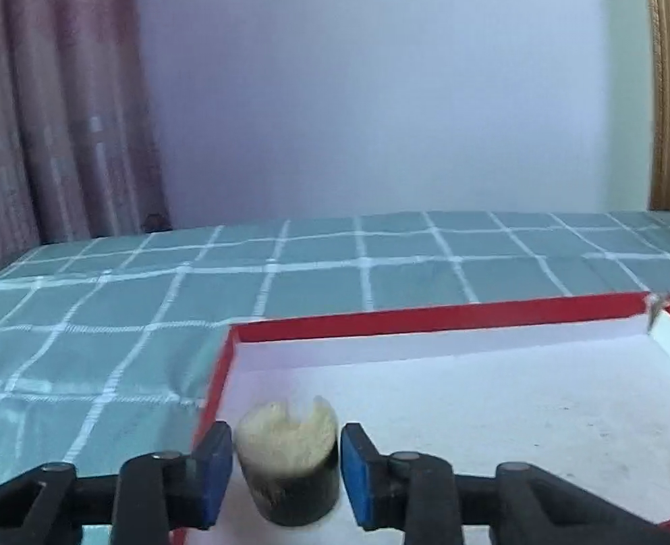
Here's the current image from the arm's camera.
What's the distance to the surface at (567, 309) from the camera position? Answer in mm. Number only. 330
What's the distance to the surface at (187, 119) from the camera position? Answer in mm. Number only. 1229
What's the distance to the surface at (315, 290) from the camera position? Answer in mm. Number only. 445
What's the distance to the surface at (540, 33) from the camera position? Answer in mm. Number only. 950
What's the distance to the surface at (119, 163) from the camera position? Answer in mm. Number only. 1188
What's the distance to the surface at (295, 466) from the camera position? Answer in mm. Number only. 126
